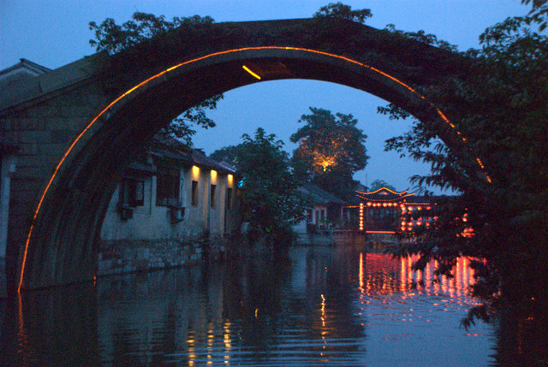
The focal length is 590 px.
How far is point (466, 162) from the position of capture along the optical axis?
5.57 m

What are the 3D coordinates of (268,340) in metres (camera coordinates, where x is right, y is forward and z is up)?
(-0.08, 8.00, -2.14)

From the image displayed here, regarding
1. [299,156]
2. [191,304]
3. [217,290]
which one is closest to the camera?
[191,304]

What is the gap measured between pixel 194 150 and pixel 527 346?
901 inches

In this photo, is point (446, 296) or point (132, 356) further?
point (446, 296)

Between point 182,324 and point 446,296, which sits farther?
point 446,296

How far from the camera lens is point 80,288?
14.7 m

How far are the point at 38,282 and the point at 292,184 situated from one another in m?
20.0

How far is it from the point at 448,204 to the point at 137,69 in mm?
9076

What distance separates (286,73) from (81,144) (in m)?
4.91

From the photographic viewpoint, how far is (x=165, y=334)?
8.55 m

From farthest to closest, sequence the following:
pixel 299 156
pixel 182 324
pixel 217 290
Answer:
pixel 299 156 → pixel 217 290 → pixel 182 324

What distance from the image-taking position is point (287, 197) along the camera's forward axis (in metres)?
32.6

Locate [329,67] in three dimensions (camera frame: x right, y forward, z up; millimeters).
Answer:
(1130, 12031, 2382)

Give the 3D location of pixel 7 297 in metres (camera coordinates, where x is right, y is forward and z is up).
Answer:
(-5.74, 12.66, -2.45)

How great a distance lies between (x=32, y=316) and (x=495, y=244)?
320 inches

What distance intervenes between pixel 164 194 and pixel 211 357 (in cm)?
1664

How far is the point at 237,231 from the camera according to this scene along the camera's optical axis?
31.7 meters

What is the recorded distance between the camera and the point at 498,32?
7.12 m

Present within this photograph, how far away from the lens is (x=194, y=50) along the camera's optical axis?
41.3ft

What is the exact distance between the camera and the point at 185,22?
1261cm

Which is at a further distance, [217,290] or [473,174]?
[217,290]

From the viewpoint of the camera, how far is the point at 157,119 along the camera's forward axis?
1495cm
